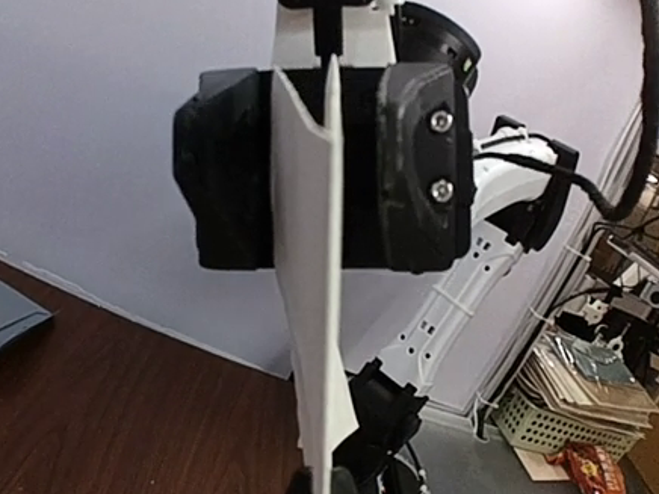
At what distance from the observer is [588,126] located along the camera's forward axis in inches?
26.32

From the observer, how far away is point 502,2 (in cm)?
61.0

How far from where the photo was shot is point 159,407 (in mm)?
547

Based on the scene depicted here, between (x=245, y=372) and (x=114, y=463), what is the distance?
26.6 cm

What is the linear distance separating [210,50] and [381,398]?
47.8 cm

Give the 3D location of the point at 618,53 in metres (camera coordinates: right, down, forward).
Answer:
(0.430, -0.281, 0.634)

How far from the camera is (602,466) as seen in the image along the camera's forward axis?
2.336 ft

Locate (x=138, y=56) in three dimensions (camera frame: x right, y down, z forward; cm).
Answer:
(-25.7, -25.5, 61.9)

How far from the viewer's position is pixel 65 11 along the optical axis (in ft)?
1.943

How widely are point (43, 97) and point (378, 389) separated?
59.6 cm

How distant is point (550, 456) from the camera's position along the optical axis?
29.90 inches

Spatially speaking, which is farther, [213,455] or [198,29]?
[198,29]

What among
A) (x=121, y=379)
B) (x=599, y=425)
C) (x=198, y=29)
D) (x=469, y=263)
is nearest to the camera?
(x=469, y=263)

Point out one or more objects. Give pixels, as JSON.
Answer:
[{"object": "sheet", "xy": [312, 225]}]

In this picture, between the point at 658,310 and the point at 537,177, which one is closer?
the point at 537,177

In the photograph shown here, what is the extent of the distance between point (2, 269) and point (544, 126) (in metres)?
0.800

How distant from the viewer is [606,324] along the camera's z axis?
1.221 metres

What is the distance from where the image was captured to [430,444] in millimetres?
699
